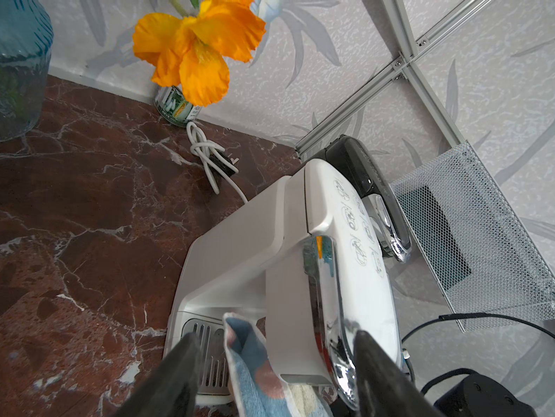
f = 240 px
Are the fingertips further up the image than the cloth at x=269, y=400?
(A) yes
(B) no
(A)
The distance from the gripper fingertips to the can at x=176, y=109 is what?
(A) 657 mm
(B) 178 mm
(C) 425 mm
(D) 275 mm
(C)
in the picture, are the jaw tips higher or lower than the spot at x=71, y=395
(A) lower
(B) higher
(B)
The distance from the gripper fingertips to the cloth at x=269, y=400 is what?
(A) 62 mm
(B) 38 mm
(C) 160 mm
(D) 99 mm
(C)
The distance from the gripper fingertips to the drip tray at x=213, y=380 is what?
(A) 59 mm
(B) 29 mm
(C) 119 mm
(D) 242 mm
(D)
